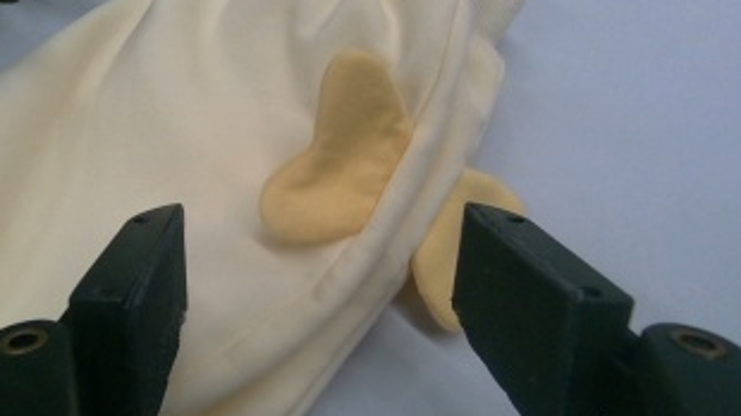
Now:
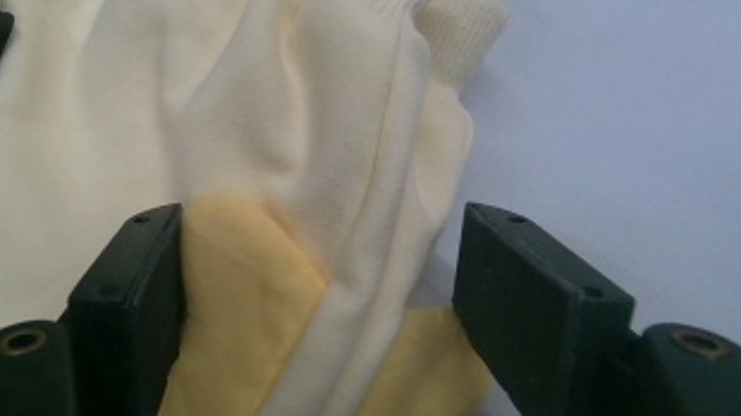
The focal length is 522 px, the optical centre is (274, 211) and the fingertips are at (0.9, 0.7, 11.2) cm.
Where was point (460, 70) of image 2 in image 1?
[494, 29]
